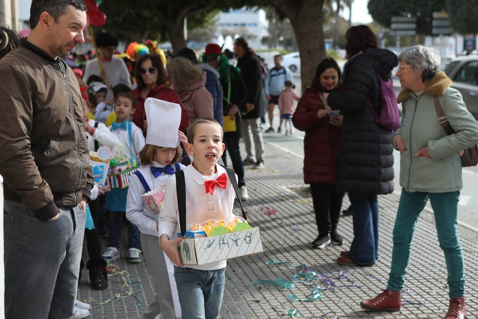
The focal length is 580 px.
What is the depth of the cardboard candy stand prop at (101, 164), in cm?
476.2
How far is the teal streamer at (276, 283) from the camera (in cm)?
503.5
